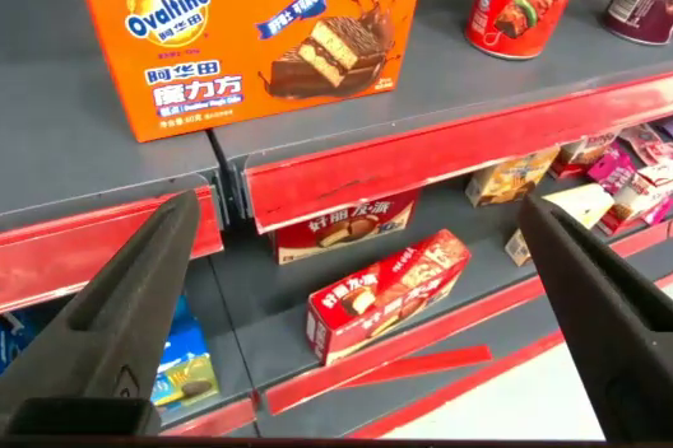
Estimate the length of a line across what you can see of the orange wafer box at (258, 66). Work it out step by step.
Physical size: about 17.5 cm
Edges: (108, 66), (400, 66)
Apparent size = 400 - 108 = 292 px
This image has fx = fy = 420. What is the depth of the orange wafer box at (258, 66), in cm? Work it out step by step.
Distance from the camera = focal length * physical size / apparent size = 420 * 17.5 / 292 = 25.2 cm
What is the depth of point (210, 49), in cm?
22.0
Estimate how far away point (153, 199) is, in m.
0.22
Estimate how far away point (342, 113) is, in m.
0.27
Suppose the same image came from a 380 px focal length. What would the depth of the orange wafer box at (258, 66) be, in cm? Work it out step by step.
Distance from the camera = focal length * physical size / apparent size = 380 * 17.5 / 292 = 22.8 cm
